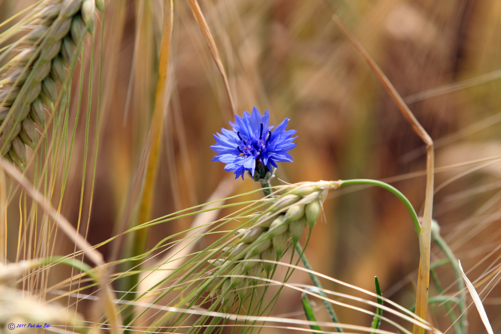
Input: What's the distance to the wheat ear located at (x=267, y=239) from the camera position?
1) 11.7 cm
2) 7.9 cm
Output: 1
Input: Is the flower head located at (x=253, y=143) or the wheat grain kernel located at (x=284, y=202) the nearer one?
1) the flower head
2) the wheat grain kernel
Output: 2
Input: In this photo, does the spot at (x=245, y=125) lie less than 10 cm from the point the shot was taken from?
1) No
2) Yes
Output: 1
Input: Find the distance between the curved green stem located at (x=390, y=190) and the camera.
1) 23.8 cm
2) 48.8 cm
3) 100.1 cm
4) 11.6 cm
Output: 4
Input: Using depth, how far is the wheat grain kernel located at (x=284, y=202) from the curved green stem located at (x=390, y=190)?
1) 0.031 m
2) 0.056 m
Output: 1
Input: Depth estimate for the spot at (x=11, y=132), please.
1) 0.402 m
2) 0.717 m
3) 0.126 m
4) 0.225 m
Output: 3
